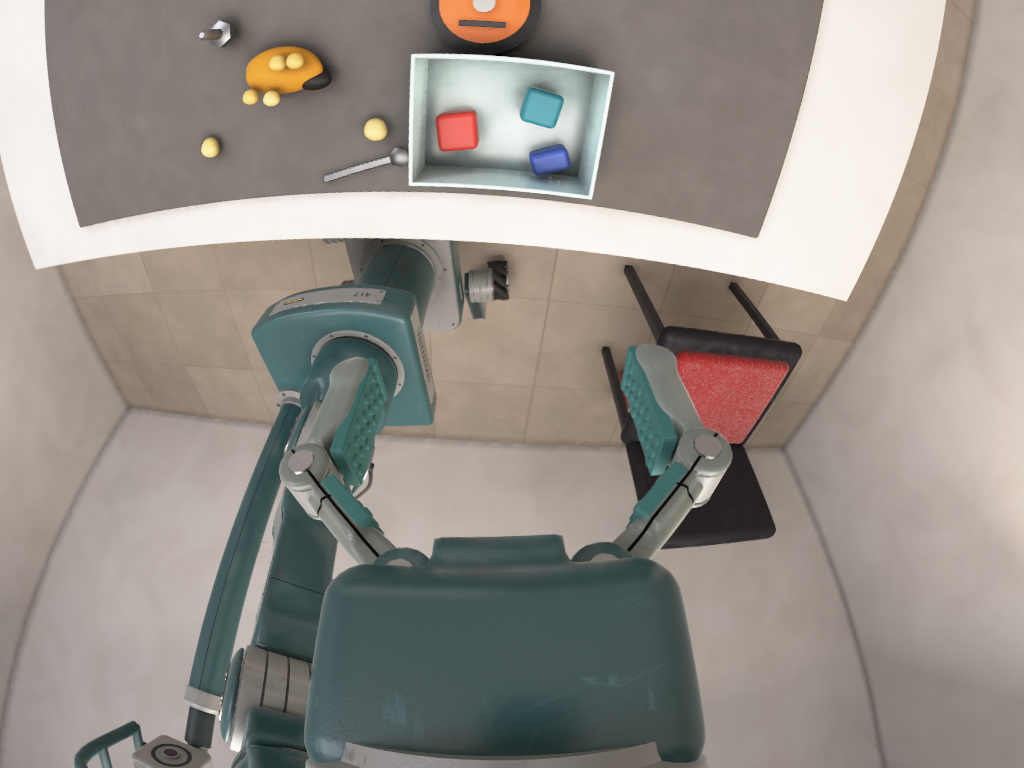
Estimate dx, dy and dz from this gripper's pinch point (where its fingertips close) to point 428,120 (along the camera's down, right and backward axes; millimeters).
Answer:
(-339, -106, -349)

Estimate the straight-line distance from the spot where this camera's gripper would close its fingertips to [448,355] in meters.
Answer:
1.642

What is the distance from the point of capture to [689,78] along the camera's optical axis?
0.427 meters

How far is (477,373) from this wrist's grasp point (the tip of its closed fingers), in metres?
1.694

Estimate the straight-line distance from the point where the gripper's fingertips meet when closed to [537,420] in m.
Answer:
1.912

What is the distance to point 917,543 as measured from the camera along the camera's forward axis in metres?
1.137

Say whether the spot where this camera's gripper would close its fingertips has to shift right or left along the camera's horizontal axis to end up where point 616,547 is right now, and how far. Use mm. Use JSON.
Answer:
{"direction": "right", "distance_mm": 22}

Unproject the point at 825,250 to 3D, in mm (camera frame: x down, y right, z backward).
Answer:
(-247, 581, -605)

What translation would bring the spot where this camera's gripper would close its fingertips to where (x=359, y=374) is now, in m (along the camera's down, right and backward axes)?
(0.002, -0.038, 0.012)

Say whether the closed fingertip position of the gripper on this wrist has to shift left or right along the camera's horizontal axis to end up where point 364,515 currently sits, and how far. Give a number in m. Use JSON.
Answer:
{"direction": "left", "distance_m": 0.027}

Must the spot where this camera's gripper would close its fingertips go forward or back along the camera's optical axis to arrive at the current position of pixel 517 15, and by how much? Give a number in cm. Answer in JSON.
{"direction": "forward", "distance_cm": 23.9}

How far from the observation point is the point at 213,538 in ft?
4.942

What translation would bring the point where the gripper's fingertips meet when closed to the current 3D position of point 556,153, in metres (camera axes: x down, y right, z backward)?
(-0.283, 0.058, -0.350)

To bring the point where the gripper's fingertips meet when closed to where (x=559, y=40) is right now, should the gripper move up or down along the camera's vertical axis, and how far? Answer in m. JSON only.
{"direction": "up", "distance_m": 0.426}

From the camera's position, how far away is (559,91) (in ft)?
1.461

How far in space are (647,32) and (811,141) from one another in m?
0.321

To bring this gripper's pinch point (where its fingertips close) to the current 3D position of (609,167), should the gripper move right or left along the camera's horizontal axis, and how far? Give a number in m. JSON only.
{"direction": "right", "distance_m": 0.139}

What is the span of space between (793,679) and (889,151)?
1968mm

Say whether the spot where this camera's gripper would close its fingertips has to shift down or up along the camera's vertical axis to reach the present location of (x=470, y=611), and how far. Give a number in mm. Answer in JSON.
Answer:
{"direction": "down", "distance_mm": 36}

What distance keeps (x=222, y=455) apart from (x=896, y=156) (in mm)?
2729
